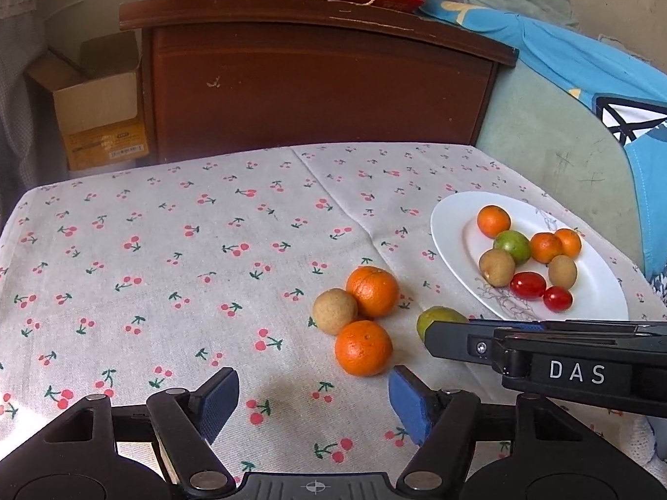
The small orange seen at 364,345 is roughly 3.0 cm across.
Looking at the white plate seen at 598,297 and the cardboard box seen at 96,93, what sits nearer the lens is the white plate.
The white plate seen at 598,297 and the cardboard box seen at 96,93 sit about 61.3 cm from each other.
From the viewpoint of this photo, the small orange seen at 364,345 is 18.0 cm away.
